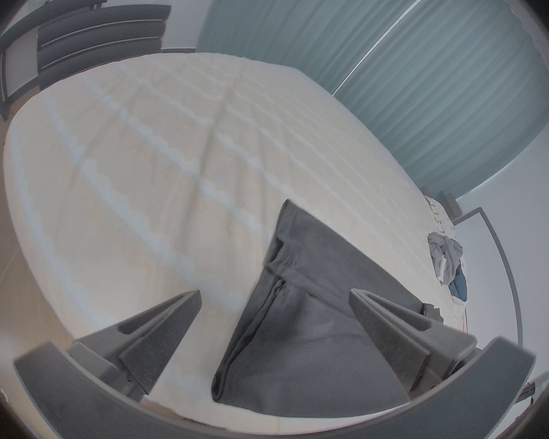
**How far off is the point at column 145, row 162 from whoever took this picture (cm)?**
Estimated at 13.2 cm.

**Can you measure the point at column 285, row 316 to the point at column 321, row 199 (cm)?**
I get 18.1 cm.

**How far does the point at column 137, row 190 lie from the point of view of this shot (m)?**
Estimated at 0.120 m.

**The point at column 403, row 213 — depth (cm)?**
It's 47.6 cm away.

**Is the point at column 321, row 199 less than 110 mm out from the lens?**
No.

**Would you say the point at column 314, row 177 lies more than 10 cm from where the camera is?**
Yes.

